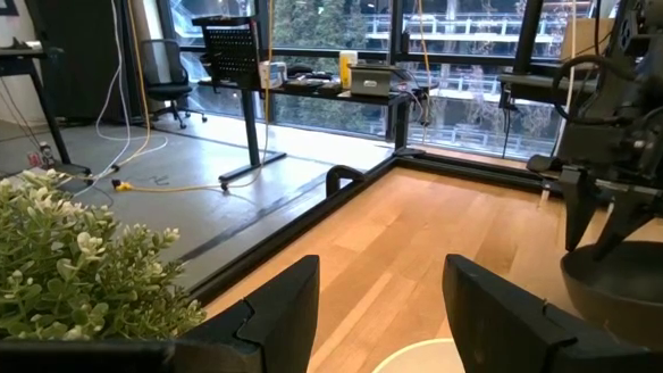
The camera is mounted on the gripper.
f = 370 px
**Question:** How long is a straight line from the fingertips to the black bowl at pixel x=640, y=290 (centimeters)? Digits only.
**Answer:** 42.7

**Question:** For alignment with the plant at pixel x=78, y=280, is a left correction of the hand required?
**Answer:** yep

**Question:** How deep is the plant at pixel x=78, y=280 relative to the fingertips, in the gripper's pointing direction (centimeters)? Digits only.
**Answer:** 5.8

